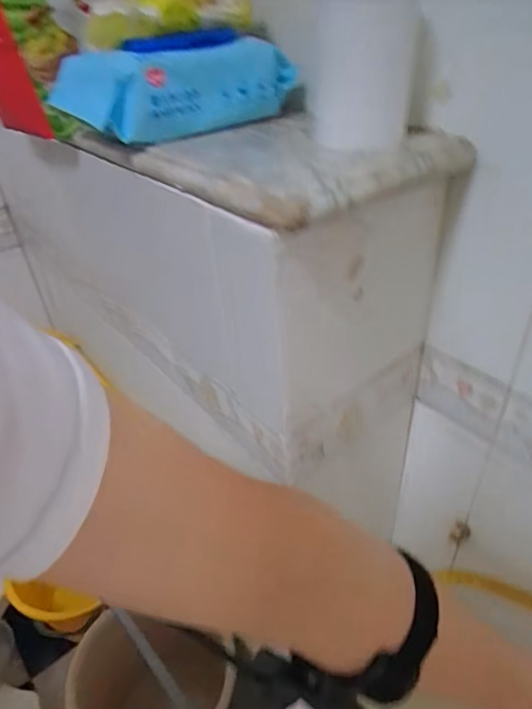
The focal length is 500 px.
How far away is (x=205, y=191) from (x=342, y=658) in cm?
29.4

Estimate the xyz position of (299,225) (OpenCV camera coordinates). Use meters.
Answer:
(0.020, -0.077, 0.296)

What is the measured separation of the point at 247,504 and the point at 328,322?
0.573 feet

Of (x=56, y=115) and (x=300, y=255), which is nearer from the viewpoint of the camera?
(x=300, y=255)

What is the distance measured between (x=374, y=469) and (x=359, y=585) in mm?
295

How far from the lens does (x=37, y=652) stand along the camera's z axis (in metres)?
1.180

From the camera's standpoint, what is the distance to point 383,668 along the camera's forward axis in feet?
0.872

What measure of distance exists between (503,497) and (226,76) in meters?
0.477

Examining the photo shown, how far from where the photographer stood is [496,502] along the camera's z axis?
1.699ft

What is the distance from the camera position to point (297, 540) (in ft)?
0.843

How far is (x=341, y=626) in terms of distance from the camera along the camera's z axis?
0.855 ft

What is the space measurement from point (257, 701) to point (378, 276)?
3.196 ft

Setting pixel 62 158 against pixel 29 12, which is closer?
pixel 29 12

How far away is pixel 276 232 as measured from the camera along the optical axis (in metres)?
0.303

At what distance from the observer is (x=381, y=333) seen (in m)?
0.467

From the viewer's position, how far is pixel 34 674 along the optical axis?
117.1 cm

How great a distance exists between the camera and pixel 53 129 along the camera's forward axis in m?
0.471

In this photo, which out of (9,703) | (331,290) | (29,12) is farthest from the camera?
(9,703)

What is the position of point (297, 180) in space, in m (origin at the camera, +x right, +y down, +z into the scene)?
(0.020, -0.110, 0.312)

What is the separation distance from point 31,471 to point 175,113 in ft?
1.032

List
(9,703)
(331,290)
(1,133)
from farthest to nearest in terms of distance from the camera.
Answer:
(9,703) > (1,133) > (331,290)

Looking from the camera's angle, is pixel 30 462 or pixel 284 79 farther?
pixel 284 79

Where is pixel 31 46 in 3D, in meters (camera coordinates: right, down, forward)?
(-0.203, -0.267, 0.430)
